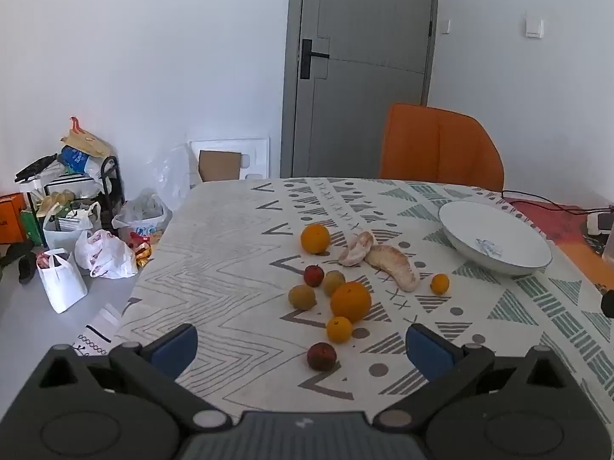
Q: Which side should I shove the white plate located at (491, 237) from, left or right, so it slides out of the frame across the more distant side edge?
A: right
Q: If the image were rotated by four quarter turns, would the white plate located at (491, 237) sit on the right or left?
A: right
